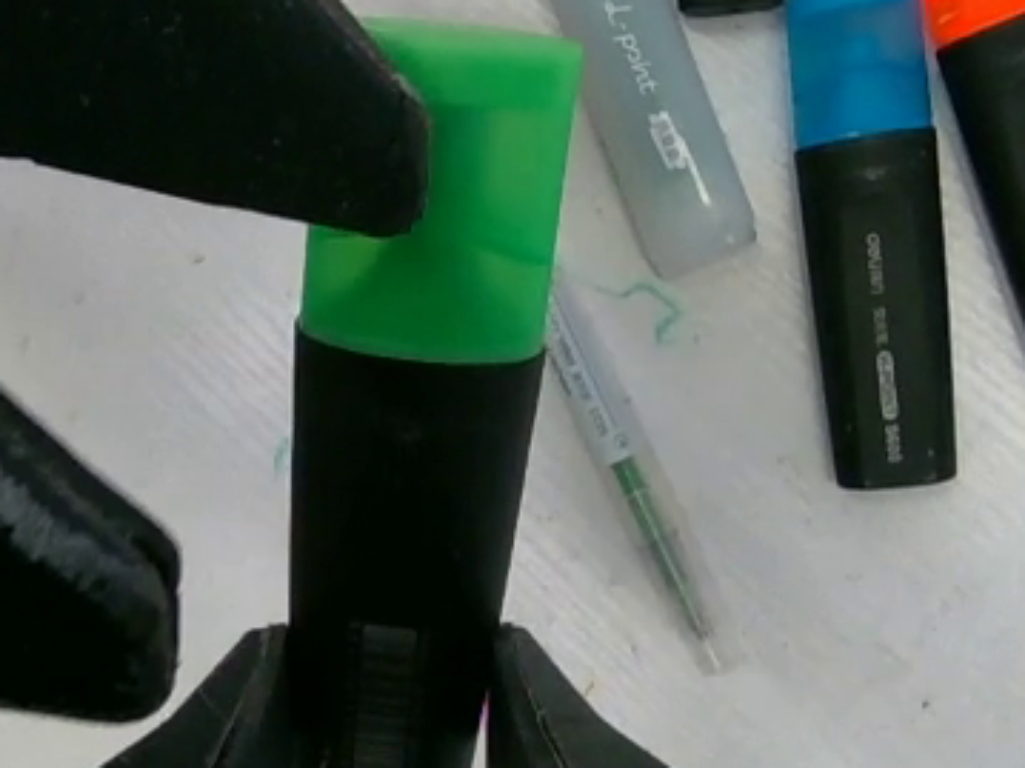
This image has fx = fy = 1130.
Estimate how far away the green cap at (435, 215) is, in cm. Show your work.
Actual span ≈ 3.3 cm
Edge pixels: (416, 361), (462, 27)
Span in the image = sqrt((462 - 416)^2 + (361 - 27)^2) = 337 px
Distance = focal length * actual span / span in the image = 1130 * 3.3 / 337 = 11.1 cm
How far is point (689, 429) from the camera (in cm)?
25.7
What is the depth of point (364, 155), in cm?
10.3
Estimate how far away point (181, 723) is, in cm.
10.5
